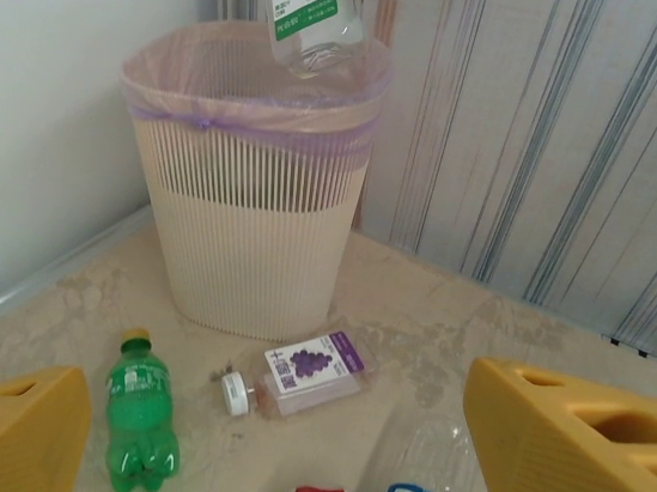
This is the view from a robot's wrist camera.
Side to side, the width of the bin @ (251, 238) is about 8.3 inches.
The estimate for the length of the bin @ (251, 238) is 14.6 inches.
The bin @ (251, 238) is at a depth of 17.6 inches.
